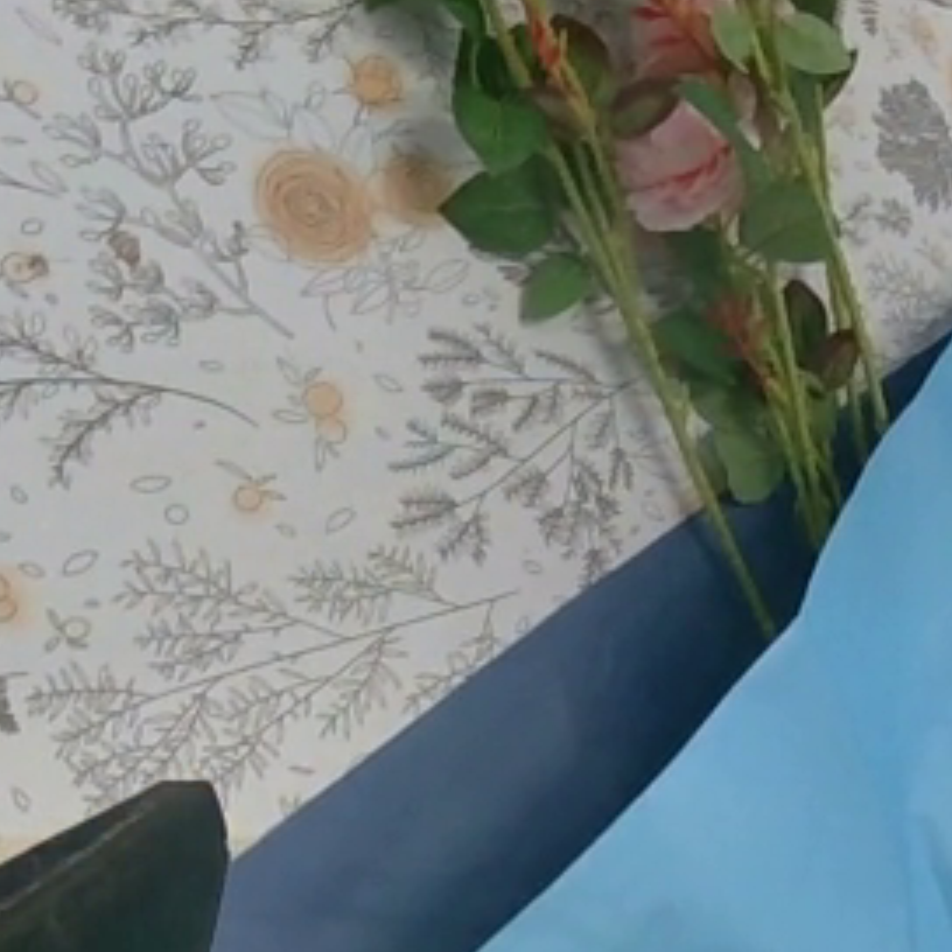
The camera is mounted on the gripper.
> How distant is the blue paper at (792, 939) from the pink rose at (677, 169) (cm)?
26.5 centimeters
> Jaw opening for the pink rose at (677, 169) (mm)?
40 millimeters
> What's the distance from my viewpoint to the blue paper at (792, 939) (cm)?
42.6 centimeters
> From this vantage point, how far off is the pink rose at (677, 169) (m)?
0.479 meters
